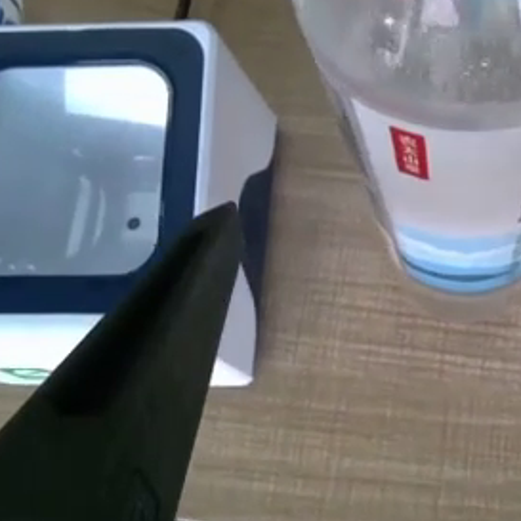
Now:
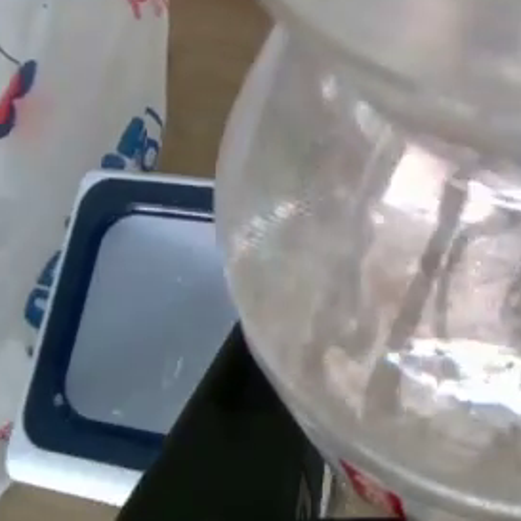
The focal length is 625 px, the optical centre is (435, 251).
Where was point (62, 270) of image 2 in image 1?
out of view
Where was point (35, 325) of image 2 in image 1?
out of view
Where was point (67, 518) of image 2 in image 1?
out of view
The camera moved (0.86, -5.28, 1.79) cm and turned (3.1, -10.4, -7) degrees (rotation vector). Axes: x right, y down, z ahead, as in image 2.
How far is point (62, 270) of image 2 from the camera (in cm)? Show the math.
In image 1: out of view, so can't triangulate
Depth by eye ~ 23.7 cm
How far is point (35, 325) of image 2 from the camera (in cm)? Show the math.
In image 1: out of view, so can't triangulate
Depth by eye ~ 24.0 cm
